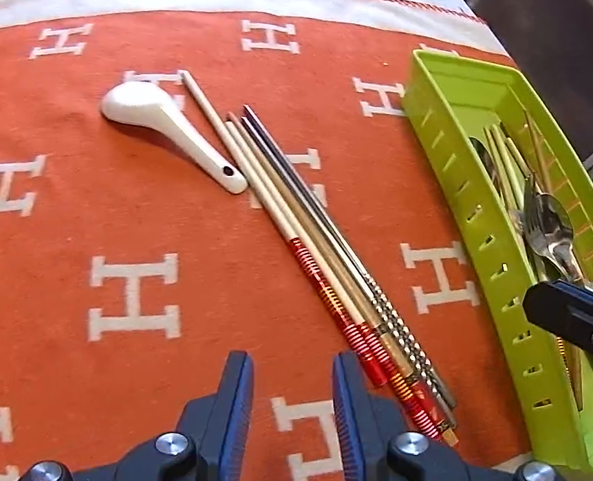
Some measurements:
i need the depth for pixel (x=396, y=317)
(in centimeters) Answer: 22.0
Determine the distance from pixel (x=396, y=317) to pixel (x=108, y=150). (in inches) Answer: 7.6
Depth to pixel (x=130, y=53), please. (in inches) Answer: 11.1
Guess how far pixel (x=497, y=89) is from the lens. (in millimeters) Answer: 327
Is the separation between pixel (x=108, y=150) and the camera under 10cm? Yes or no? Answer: no
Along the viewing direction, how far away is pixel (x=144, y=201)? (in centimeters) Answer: 22.5
